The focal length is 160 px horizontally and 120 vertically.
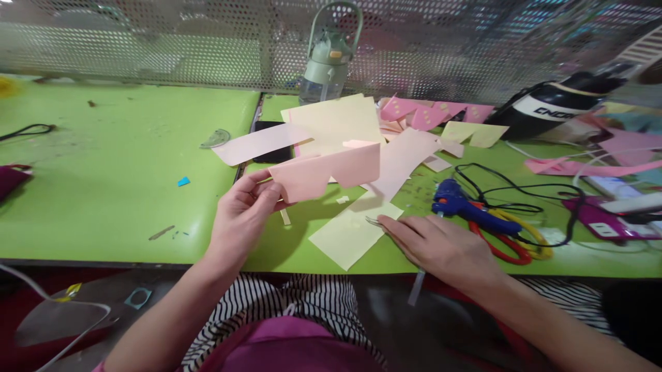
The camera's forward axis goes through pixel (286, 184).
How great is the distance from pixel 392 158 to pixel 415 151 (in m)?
0.061

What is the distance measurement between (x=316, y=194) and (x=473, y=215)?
0.953 feet

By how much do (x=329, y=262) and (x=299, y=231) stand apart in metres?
0.064

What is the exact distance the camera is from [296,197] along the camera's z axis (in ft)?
0.664

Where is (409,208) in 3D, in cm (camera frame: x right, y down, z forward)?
(21.6, 5.5, 28.6)

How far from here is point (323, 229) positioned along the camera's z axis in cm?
25.1

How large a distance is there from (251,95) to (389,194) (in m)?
0.494

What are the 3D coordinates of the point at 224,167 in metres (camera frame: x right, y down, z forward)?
(-0.116, -0.043, 0.307)

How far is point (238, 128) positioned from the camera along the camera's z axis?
0.378m

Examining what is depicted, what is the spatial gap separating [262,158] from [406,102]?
37.8cm

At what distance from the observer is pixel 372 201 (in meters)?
0.288

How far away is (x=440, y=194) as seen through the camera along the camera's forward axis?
291mm

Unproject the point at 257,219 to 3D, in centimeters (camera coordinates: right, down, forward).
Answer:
(-2.8, 4.4, 15.9)

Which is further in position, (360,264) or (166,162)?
(166,162)

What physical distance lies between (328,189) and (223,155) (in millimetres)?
220

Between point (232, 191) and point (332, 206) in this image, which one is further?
point (332, 206)

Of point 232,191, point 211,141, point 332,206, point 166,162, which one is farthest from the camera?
point 211,141

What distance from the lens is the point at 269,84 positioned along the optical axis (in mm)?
474

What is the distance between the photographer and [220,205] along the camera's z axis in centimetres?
16.9

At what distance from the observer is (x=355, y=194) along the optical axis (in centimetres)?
29.4

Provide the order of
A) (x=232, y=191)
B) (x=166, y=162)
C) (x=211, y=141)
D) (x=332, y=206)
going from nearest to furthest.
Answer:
1. (x=232, y=191)
2. (x=332, y=206)
3. (x=166, y=162)
4. (x=211, y=141)

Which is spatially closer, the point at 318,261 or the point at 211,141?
the point at 318,261

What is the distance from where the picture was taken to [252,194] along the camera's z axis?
192mm
